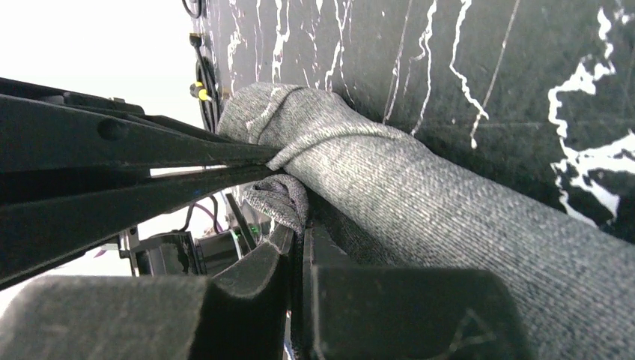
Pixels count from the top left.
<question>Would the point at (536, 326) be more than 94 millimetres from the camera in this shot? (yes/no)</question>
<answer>No</answer>
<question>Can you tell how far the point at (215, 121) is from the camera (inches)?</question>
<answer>18.3 inches</answer>
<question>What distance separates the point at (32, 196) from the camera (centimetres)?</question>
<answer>10.6 centimetres</answer>
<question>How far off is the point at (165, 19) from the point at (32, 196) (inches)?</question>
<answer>20.1 inches</answer>
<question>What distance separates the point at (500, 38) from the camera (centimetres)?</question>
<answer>8.7 centimetres</answer>
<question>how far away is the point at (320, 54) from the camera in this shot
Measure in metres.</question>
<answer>0.176 metres</answer>
